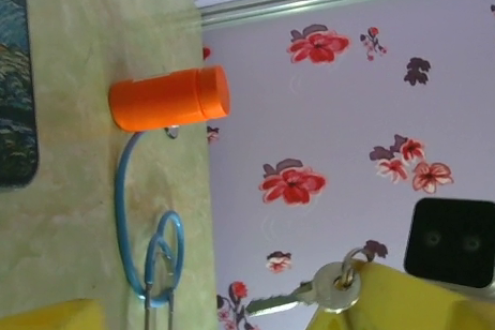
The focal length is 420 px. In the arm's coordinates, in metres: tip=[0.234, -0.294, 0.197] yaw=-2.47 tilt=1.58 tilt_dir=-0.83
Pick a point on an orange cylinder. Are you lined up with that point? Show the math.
Orange cylinder: at (168, 100)
Spot straight below the gripper: left of the image
Gap right in the image ~ 0.030 m
Gap up in the image ~ 0.309 m
Image right, in the arm's axes = (cos(yaw), sin(yaw)) = (cos(-2.47), sin(-2.47)) = (-0.783, -0.622)
Image up, in the arm's axes = (-sin(yaw), cos(yaw)) = (0.622, -0.783)
Move = gap right * image right + gap up * image up = 0.030 * (-0.783, -0.622) + 0.309 * (0.622, -0.783) = (0.169, -0.261) m
New position = tip + move = (0.234, -0.294) + (0.169, -0.261) = (0.403, -0.555) m
Length of the move = sqrt(0.169**2 + (-0.261)**2) = 0.311 m
Lined up (within 0.02 m)? 0.311 >= 0.02, so no
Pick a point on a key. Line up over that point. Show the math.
Key: at (318, 290)
Spot straight below the gripper: left of the image
Gap right in the image ~ 0.019 m
Gap up in the image ~ 0.021 m
Image right, in the arm's axes = (cos(yaw), sin(yaw)) = (cos(-2.47), sin(-2.47)) = (-0.783, -0.622)
Image up, in the arm's axes = (-sin(yaw), cos(yaw)) = (0.622, -0.783)
Move = gap right * image right + gap up * image up = 0.019 * (-0.783, -0.622) + 0.021 * (0.622, -0.783) = (-0.002, -0.028) m
New position = tip + move = (0.234, -0.294) + (-0.002, -0.028) = (0.232, -0.322) m
Length of the move = sqrt((-0.002)**2 + (-0.028)**2) = 0.028 m
Already lined up (within 0.02 m)? 0.028 >= 0.02, so no
